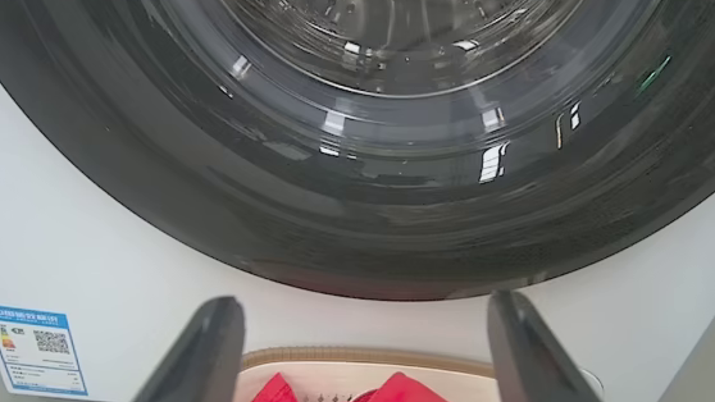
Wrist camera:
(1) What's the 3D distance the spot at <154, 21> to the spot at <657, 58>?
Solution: About 281 millimetres
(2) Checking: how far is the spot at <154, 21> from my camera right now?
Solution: About 357 millimetres
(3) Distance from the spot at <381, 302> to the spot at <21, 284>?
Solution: About 274 millimetres
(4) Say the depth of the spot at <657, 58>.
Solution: About 333 millimetres
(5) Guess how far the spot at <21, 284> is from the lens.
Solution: About 484 millimetres
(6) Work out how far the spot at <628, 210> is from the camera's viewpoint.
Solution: About 374 millimetres
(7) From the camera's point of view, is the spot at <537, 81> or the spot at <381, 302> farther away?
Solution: The spot at <381, 302>
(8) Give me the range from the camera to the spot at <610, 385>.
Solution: About 520 millimetres
